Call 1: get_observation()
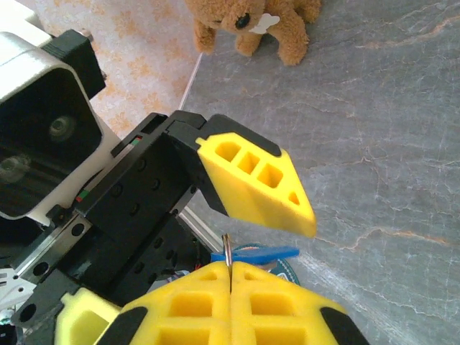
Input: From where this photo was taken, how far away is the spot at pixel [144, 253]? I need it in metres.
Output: 0.146 metres
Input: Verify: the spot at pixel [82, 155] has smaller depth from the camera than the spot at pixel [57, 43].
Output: No
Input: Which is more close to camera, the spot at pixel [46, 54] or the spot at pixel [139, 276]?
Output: The spot at pixel [46, 54]
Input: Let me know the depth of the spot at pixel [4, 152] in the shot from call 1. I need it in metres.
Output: 0.081 metres
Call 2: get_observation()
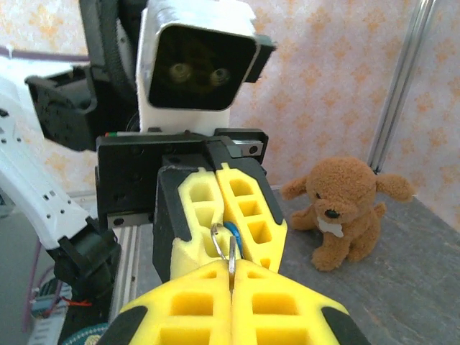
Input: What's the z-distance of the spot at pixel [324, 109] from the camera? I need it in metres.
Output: 0.765 metres
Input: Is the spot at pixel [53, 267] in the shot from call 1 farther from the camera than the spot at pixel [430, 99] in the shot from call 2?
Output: No
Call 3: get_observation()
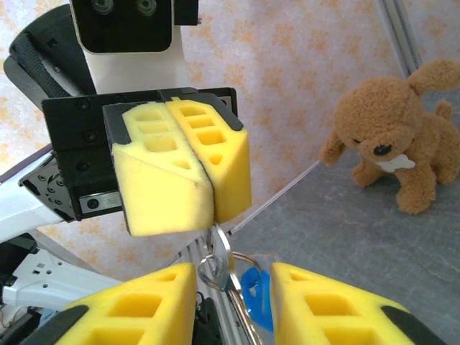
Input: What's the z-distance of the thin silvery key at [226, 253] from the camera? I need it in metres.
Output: 0.077 metres
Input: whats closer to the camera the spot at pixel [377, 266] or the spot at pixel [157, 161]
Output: The spot at pixel [157, 161]
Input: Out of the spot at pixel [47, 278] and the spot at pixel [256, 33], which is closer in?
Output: The spot at pixel [47, 278]
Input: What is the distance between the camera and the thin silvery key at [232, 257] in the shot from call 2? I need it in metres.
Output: 0.090 metres
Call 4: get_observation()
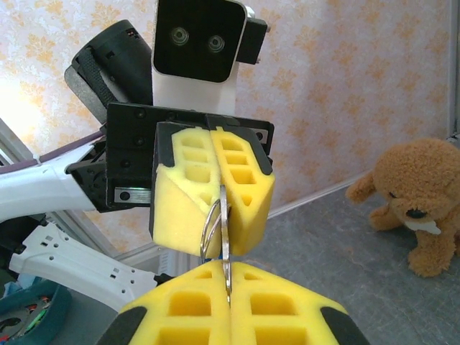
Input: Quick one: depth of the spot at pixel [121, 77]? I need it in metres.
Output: 0.213 metres
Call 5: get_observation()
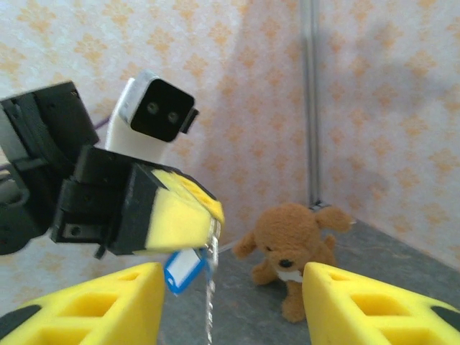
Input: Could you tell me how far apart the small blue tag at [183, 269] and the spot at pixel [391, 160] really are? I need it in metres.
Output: 0.649 metres
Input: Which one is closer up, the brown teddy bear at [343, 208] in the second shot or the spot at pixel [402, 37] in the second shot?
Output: The brown teddy bear at [343, 208] in the second shot
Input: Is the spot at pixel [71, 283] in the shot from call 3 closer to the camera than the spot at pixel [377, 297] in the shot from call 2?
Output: Yes
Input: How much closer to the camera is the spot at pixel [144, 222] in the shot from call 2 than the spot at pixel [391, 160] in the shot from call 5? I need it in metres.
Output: 0.498 metres
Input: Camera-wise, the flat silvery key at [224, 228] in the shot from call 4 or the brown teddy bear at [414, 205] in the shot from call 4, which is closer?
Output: The flat silvery key
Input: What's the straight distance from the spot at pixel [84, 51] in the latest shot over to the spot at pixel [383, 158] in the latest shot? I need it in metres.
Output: 0.710 metres
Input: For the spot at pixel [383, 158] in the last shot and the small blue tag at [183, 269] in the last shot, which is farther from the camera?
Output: The spot at pixel [383, 158] in the last shot
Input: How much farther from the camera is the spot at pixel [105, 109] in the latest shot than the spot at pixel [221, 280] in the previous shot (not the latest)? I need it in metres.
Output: 0.525 metres
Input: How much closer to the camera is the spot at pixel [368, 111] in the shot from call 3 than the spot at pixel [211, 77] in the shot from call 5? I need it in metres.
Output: 0.306 metres
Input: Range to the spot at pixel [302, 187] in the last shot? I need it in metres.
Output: 0.928 metres
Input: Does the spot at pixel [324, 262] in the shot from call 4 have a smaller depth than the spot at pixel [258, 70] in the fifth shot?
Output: Yes
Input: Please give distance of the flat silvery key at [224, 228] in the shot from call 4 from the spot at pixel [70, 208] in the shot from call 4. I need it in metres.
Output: 0.270 metres
